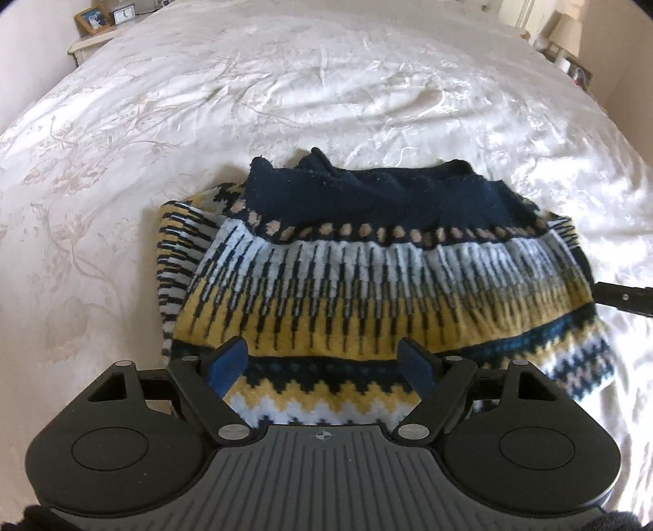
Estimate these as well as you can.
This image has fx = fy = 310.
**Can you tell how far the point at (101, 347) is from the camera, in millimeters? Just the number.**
176

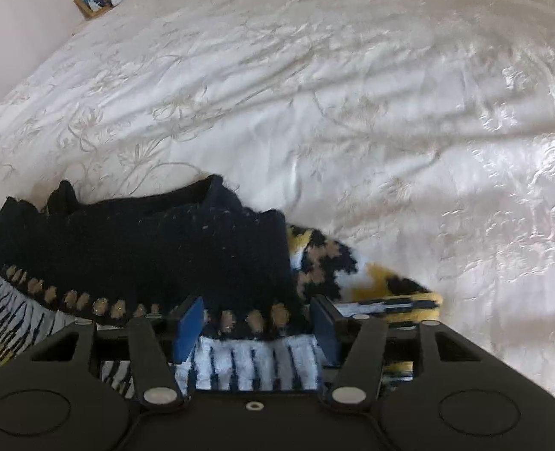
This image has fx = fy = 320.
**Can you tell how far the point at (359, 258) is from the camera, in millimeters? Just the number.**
178

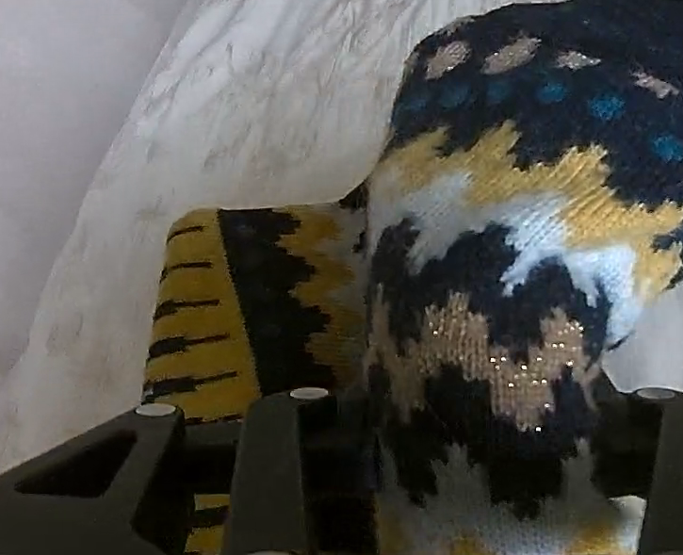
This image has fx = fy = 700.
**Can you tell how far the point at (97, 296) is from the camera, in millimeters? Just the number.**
656

